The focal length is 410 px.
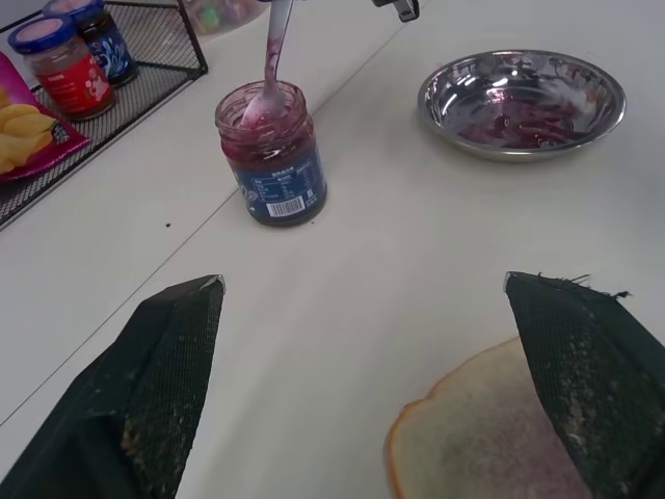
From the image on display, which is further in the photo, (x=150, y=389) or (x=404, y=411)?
(x=404, y=411)

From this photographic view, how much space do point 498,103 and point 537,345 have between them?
0.942ft

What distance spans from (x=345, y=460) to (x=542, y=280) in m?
0.13

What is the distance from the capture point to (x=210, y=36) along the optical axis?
516mm

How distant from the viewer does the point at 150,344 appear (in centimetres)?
6.5

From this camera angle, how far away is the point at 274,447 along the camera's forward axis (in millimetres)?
187

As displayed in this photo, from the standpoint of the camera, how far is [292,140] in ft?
0.77

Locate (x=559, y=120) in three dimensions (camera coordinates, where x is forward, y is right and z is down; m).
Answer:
(0.300, 0.168, -0.099)

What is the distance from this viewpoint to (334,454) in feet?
0.59

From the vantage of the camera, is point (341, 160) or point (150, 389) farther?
point (341, 160)

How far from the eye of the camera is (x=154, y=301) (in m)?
0.08

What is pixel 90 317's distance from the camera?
0.26 metres

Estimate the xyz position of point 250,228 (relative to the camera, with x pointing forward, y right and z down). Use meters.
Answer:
(0.283, -0.055, -0.017)

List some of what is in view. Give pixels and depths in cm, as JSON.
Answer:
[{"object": "silver spoon", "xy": [272, 62], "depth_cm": 21.5}]

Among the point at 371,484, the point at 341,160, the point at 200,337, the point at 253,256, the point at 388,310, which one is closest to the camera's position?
the point at 200,337

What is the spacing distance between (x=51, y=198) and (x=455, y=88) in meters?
0.35

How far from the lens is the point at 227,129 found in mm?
226

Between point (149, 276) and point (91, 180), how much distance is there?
0.466 ft
